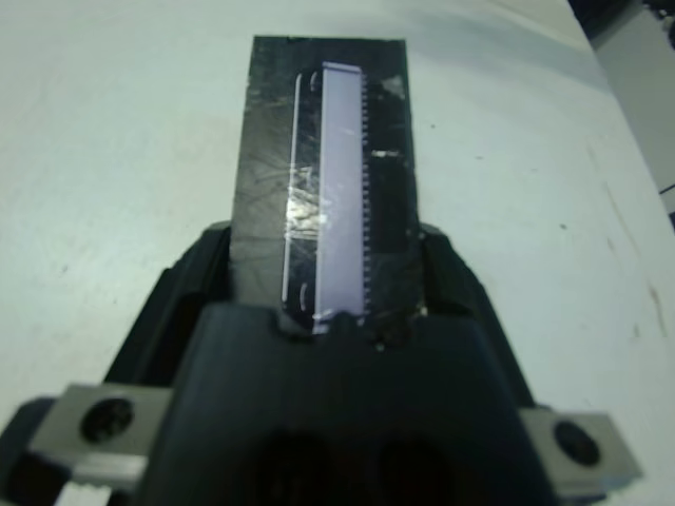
Q: what is distance of point (652, 333) to the camera
Use a full sentence.
A: The scene depth at point (652, 333) is 6.0 inches.
Q: Compare the depth of point (240, 364) and point (122, 114). Which is farther? Use a full sentence.
A: When point (240, 364) and point (122, 114) are compared by camera distance, the farther is point (122, 114).
Q: Between point (553, 273) and point (19, 116), what's closest to the camera? Use a full sentence.
A: Comparing point (553, 273) with point (19, 116), the nearer to the camera is point (19, 116).
Q: Range to point (332, 451)? Use a full sentence.
A: Seen from the camera, point (332, 451) lies at a depth of 1.6 inches.
